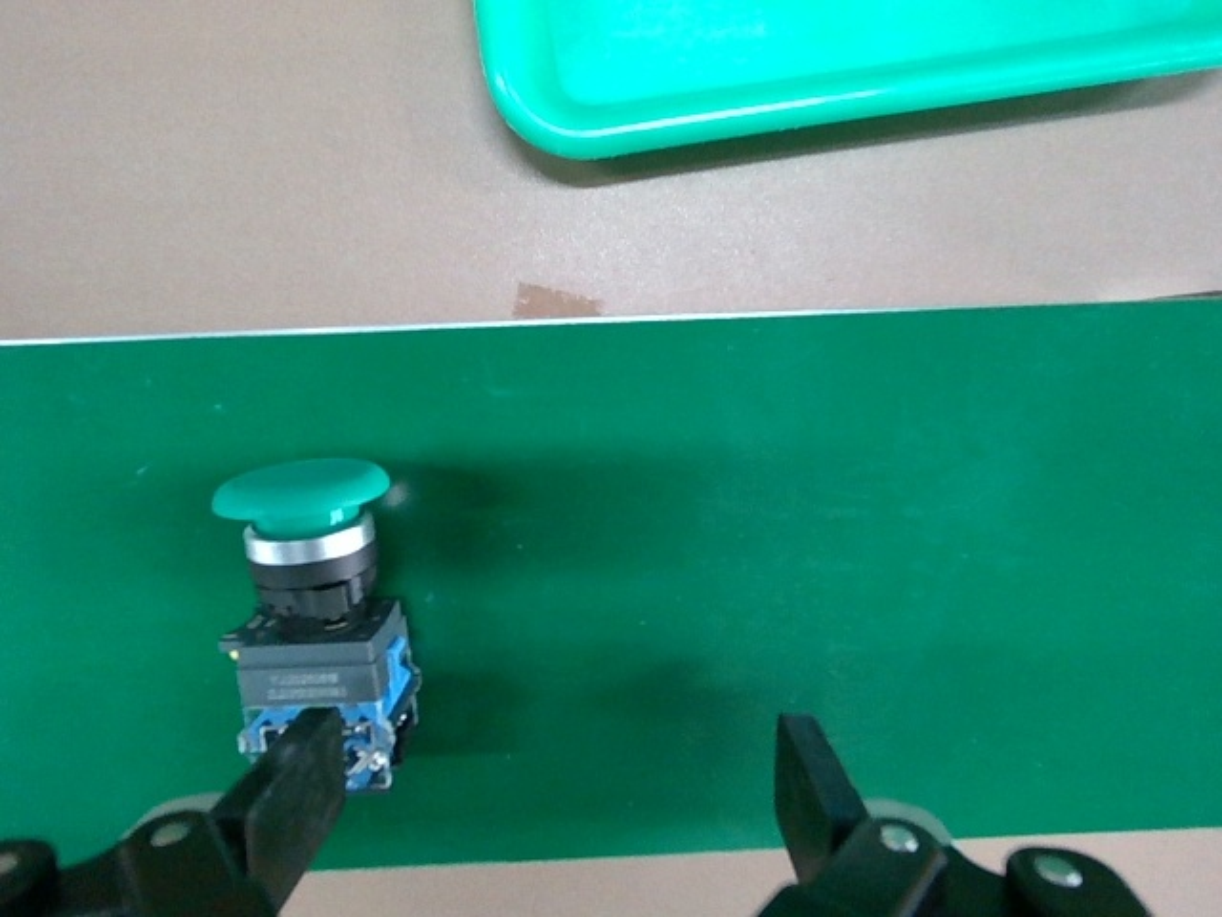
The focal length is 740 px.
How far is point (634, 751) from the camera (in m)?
0.199
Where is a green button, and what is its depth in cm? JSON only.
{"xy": [308, 574], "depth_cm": 16.0}
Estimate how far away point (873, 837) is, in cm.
10.5
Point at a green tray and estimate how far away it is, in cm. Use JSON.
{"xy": [821, 58], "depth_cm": 24.1}
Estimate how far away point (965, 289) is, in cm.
25.5
